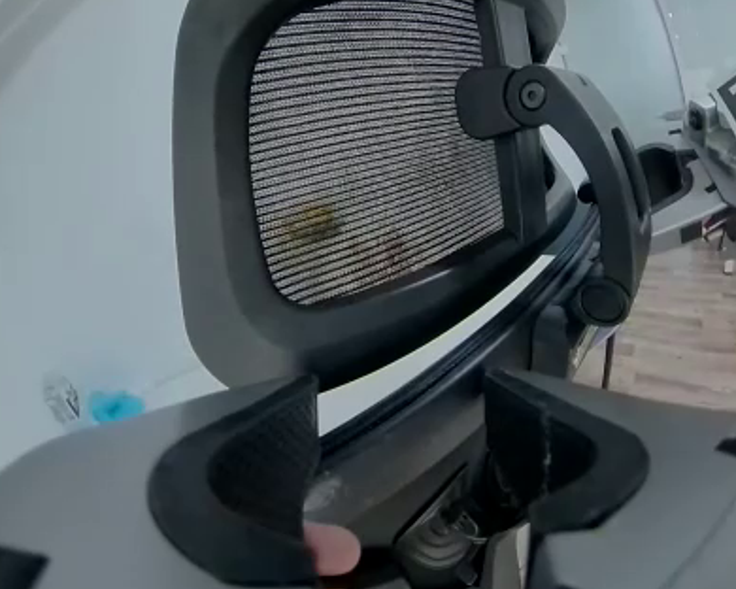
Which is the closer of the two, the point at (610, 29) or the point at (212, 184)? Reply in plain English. The point at (212, 184) is closest.
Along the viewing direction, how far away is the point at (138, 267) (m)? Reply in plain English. Depth: 0.612 m.
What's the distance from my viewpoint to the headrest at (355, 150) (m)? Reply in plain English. Somewhere near 0.096 m.
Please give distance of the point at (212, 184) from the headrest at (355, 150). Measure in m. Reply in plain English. It's about 0.053 m.
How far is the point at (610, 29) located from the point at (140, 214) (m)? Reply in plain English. Just about 2.888 m.
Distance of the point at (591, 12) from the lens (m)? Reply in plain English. It's roughly 1.049 m from the lens.
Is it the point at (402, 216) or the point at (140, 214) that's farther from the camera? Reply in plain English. The point at (140, 214) is the more distant one.
